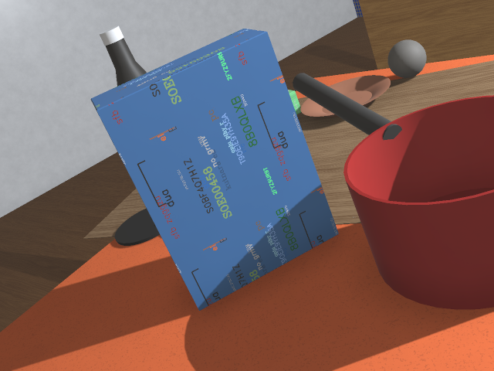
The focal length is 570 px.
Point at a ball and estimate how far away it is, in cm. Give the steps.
Location: (407, 59)
Opposite edges: (393, 72), (420, 45)
Span in the image = √((420 - 393)² + (72 - 45)²) = 38 px
True span ≈ 5.4 cm
Distance = focal length × true span / span in the image = 570 × 5.4 / 38 = 81.0 cm
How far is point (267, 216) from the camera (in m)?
0.53
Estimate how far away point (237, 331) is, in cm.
49.1
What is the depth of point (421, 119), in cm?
51.6
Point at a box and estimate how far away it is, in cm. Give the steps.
Location: (220, 163)
Opposite edges: (175, 59), (281, 265)
Span in the image = √((281 - 175)² + (265 - 59)²) = 232 px
True span ≈ 21.8 cm
Distance = focal length × true span / span in the image = 570 × 21.8 / 232 = 53.6 cm
